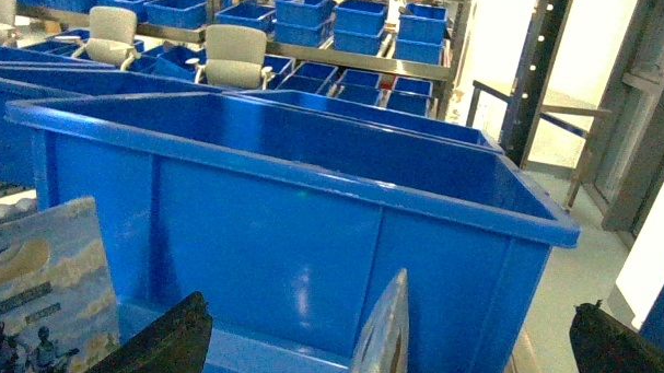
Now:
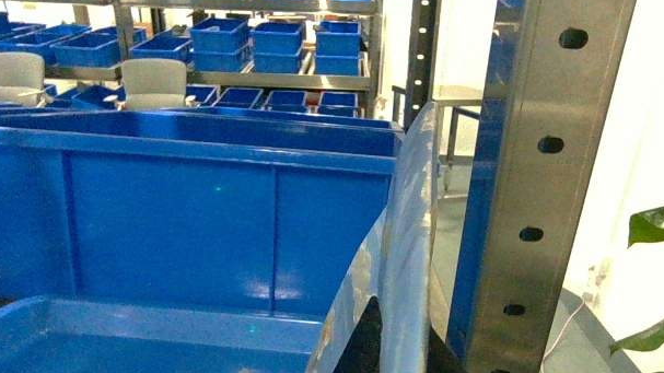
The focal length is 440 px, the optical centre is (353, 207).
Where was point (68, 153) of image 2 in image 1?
[159, 157]
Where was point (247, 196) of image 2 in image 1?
[345, 230]
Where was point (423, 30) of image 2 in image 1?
[542, 38]
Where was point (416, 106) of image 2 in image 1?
[517, 121]
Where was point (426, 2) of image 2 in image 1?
[550, 7]
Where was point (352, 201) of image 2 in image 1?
[464, 255]
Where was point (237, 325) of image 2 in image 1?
[312, 365]
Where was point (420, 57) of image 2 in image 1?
[532, 68]
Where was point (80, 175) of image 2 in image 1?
[169, 180]
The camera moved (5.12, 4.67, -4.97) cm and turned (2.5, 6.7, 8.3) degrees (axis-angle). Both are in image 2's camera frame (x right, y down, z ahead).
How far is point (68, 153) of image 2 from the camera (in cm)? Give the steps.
Match in image 1: (159, 157)
Lens distortion: small
Corrected for the turn = (159, 157) rotated by (-2.5, -6.7, -8.3) degrees = (90, 208)
Parallax in y = 208 − 153 = 55 px
Pixels from centre = 208 − 207 = 1 px
Depth = (focal length × move down − pixels from centre × move ahead) ÷ parallax = (440 × 4.67 − 1 × (-4.97)) ÷ 55 = (2054.8 − (-4.97)) ÷ 55 = 2059.77 ÷ 55 = 37.5 cm
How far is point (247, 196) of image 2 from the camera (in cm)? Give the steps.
Match in image 1: (345, 230)
Lens distortion: small
Corrected for the turn = (345, 230) rotated by (-2.5, -6.7, -8.3) degrees = (298, 254)
Parallax in y = 254 − 196 = 58 px
Pixels from centre = 254 − 207 = 47 px
Depth = (focal length × move down − pixels from centre × move ahead) ÷ parallax = (440 × 4.67 − 47 × (-4.97)) ÷ 58 = (2054.8 − (-233.59)) ÷ 58 = 2288.39 ÷ 58 = 39.5 cm
